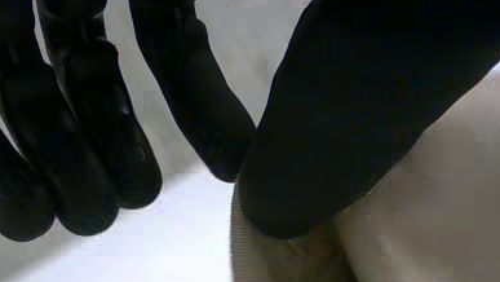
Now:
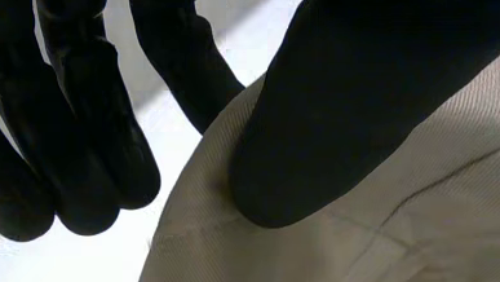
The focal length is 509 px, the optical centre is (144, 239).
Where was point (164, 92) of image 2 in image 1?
hidden
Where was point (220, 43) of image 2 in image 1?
hidden
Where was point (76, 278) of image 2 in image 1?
out of view
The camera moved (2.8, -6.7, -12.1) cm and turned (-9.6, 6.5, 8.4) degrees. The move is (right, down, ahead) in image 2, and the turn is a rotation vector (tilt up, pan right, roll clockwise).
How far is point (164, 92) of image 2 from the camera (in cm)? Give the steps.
Match in image 1: hidden, so can't triangulate
Depth ≈ 81.1 cm
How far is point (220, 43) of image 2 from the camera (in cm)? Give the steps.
Match in image 1: hidden, so can't triangulate
Depth ≈ 84.6 cm
